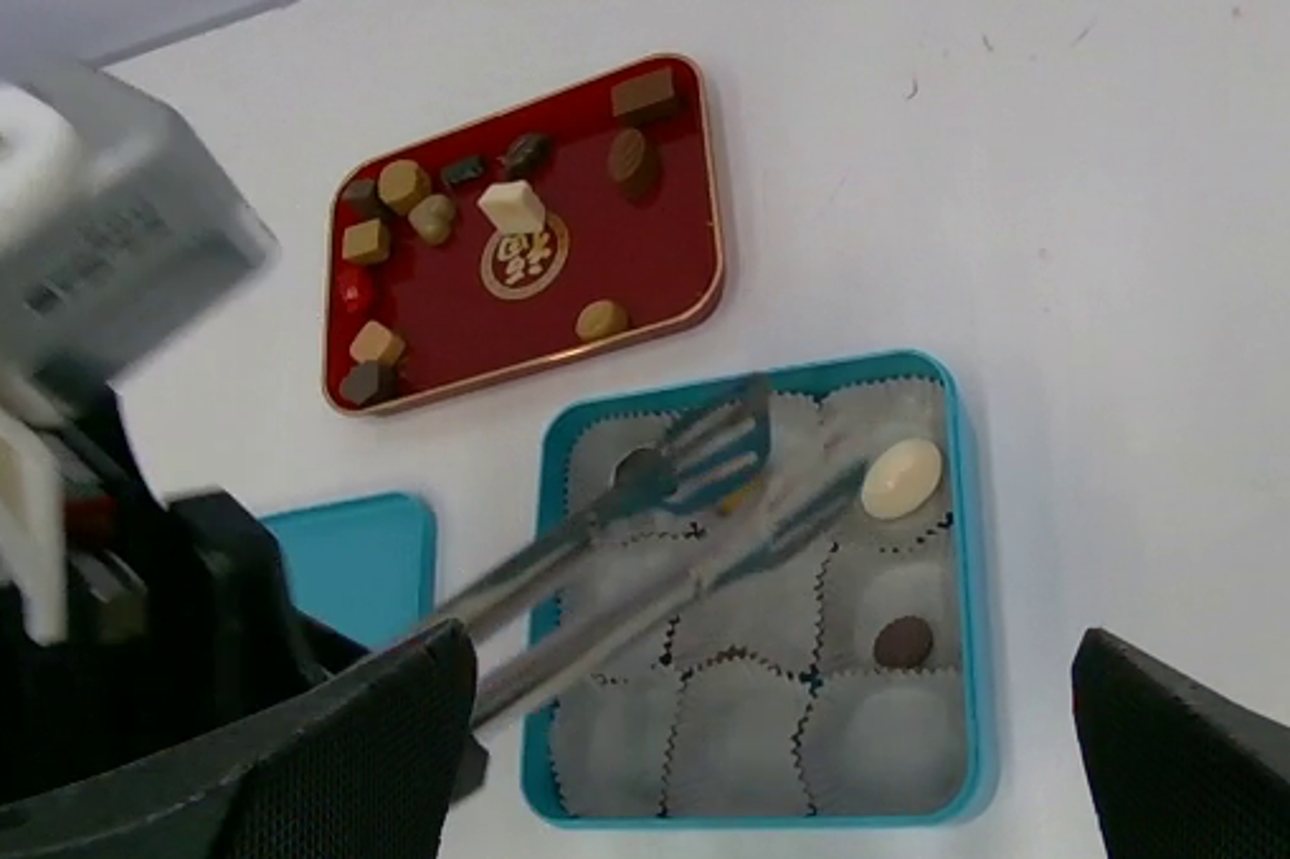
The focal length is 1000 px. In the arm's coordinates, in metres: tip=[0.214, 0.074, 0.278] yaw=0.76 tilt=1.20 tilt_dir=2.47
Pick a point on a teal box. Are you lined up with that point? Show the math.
Teal box: pixel (903, 366)
Spot straight below the gripper: (995, 766)
Gap right in the image: about -0.027 m
Gap up in the image: about 0.159 m
Image right, in the arm's axes = (cos(yaw), sin(yaw)) = (cos(0.76), sin(0.76)) = (0.725, 0.689)
Image up, in the arm's axes = (-sin(yaw), cos(yaw)) = (-0.689, 0.725)
Move = gap right * image right + gap up * image up = -0.027 * (0.725, 0.689) + 0.159 * (-0.689, 0.725) = (-0.129, 0.097) m
Goal = tip + move = (0.214, 0.074) + (-0.129, 0.097) = (0.085, 0.171) m
Distance to move = sqrt((-0.129)^2 + 0.097^2) = 0.161 m
Lined up (within 0.02 m)? 0.161 >= 0.02, so no
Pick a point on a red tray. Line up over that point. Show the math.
Red tray: pixel (482, 323)
Spot straight below the gripper: (995, 766)
Gap right in the image: about -0.267 m
Gap up in the image: about 0.243 m
Image right, in the arm's axes = (cos(yaw), sin(yaw)) = (cos(0.76), sin(0.76)) = (0.725, 0.689)
Image up, in the arm's axes = (-sin(yaw), cos(yaw)) = (-0.689, 0.725)
Move = gap right * image right + gap up * image up = -0.267 * (0.725, 0.689) + 0.243 * (-0.689, 0.725) = (-0.361, -0.008) m
Goal = tip + move = (0.214, 0.074) + (-0.361, -0.008) = (-0.147, 0.066) m
Distance to move = sqrt((-0.361)^2 + (-0.008)^2) = 0.361 m
Lined up before the move (within 0.02 m)? 0.361 >= 0.02, so no
